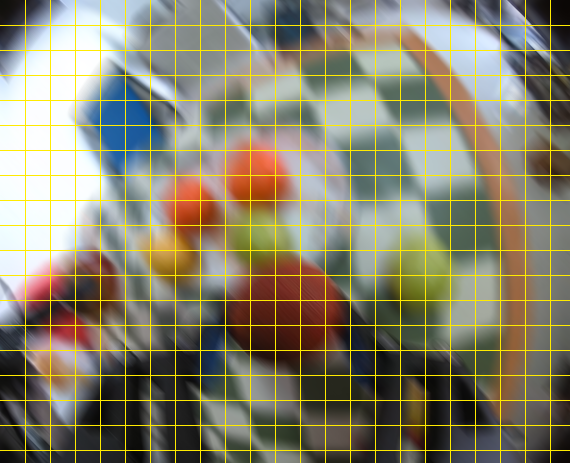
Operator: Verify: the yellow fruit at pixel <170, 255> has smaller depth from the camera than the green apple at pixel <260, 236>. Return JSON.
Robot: {"estimate": false}
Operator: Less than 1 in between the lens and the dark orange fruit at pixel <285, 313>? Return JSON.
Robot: {"estimate": false}
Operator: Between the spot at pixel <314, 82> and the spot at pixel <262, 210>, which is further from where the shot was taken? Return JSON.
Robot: {"estimate": "spot at pixel <314, 82>"}
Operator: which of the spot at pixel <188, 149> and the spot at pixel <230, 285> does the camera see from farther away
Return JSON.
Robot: {"estimate": "spot at pixel <188, 149>"}
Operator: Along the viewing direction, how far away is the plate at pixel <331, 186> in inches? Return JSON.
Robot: {"estimate_in": 7.7}
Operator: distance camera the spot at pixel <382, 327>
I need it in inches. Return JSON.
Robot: {"estimate_in": 7.0}
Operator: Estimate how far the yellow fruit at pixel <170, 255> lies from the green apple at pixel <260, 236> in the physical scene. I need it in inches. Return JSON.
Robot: {"estimate_in": 3.9}
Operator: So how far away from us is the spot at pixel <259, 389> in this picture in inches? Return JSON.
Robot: {"estimate_in": 8.6}
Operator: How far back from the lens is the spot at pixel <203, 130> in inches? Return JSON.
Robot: {"estimate_in": 11.1}
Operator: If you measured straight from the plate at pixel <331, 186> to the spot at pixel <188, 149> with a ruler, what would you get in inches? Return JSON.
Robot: {"estimate_in": 9.0}
